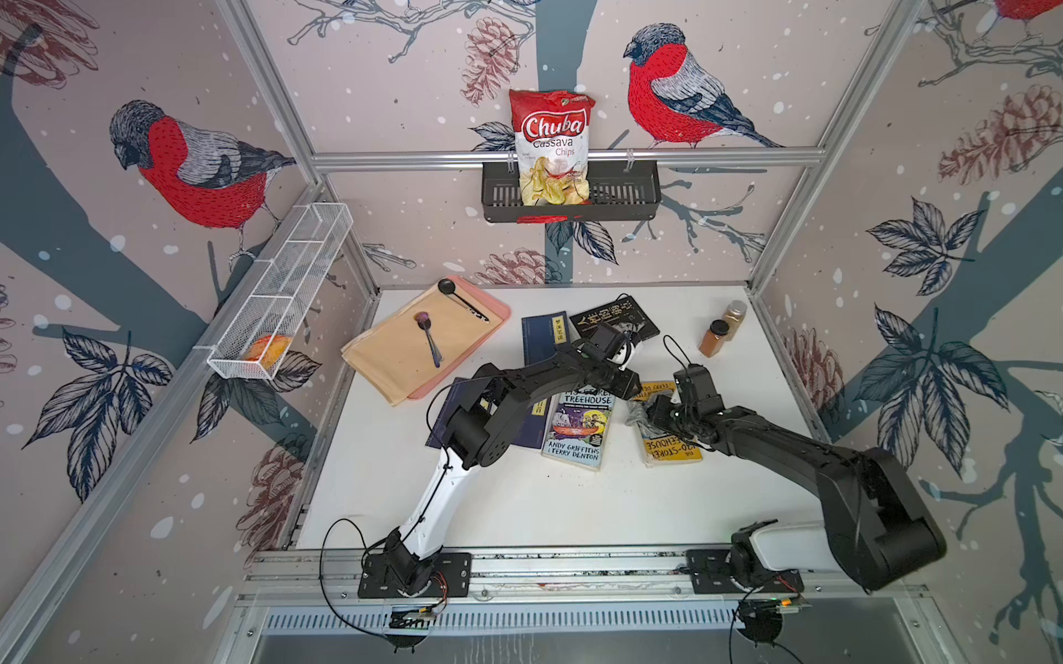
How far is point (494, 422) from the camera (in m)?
0.573
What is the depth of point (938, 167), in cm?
68.9
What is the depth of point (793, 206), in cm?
104.9
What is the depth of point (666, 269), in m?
1.238
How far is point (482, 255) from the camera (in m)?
1.207
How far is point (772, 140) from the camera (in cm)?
96.0
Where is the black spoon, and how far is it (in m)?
(447, 286), 1.214 m
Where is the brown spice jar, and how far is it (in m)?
(712, 340), 1.017 m
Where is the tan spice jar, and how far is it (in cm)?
(733, 314), 103.0 cm
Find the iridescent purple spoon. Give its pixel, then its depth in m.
(423, 320), 1.136 m
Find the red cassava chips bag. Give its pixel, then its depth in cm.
(555, 148), 83.1 cm
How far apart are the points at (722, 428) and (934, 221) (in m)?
0.528
